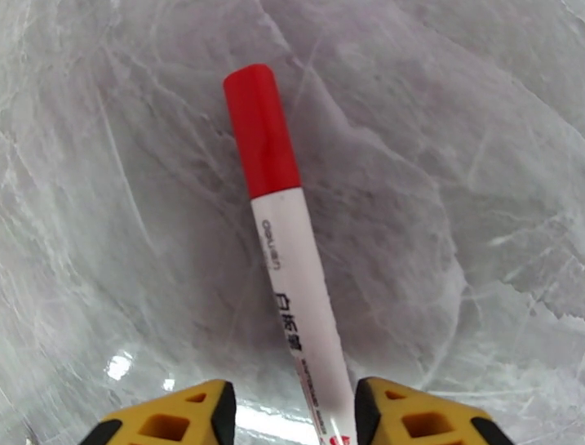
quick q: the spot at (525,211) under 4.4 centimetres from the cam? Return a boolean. false
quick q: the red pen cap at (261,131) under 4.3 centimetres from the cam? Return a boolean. false
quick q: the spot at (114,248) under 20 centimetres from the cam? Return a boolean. true
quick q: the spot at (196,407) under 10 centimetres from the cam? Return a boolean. true
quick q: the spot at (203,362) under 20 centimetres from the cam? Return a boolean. true
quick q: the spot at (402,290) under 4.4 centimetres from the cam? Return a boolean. false
